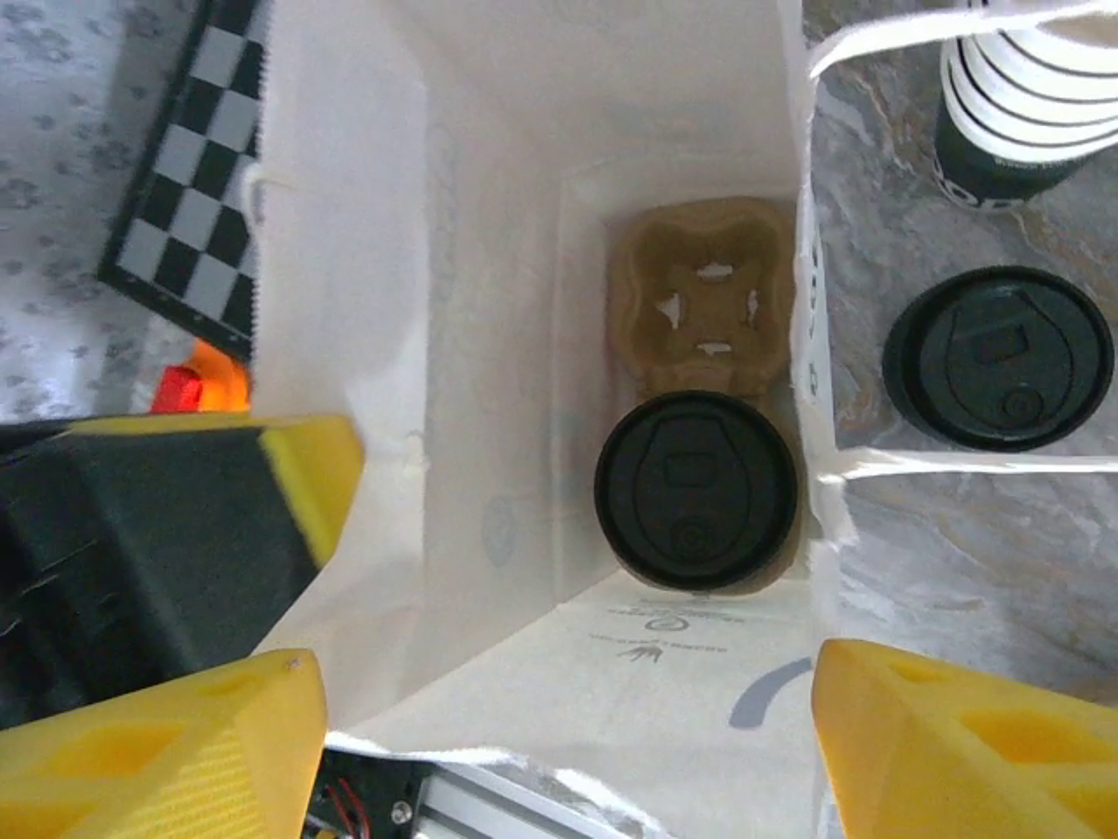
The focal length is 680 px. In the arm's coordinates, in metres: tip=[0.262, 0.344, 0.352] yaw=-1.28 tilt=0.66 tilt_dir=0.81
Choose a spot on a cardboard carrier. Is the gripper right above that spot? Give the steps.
Cardboard carrier: pixel (701, 298)
Where the gripper would land: (746, 554)
Offset right in the picture ≈ -0.029 m
Offset up in the picture ≈ 0.140 m
Picture right, in the arm's axes = (cos(yaw), sin(yaw)) = (cos(-1.28), sin(-1.28)) = (0.287, -0.958)
Picture up, in the arm's axes = (-sin(yaw), cos(yaw)) = (0.958, 0.287)
Move = offset right × picture right + offset up × picture up = -0.029 × (0.287, -0.958) + 0.140 × (0.958, 0.287) = (0.126, 0.068) m
Goal = tip + move = (0.262, 0.344) + (0.126, 0.068) = (0.388, 0.412) m
Distance to move = √(0.126² + 0.068²) = 0.143 m
Lined up (within 0.02 m)? 0.143 ≥ 0.02, so no
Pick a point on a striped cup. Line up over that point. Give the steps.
Striped cup: pixel (1029, 90)
Where the gripper would land: (746, 554)
Offset right in the picture ≈ 0.111 m
Offset up in the picture ≈ 0.166 m
Picture right, in the arm's axes = (cos(yaw), sin(yaw)) = (cos(-1.28), sin(-1.28)) = (0.287, -0.958)
Picture up, in the arm's axes = (-sin(yaw), cos(yaw)) = (0.958, 0.287)
Move = offset right × picture right + offset up × picture up = 0.111 × (0.287, -0.958) + 0.166 × (0.958, 0.287) = (0.191, -0.059) m
Goal = tip + move = (0.262, 0.344) + (0.191, -0.059) = (0.453, 0.285) m
Distance to move = √(0.191² + (-0.059)²) = 0.200 m
Lined up before the move (within 0.02 m)? 0.200 ≥ 0.02, so no
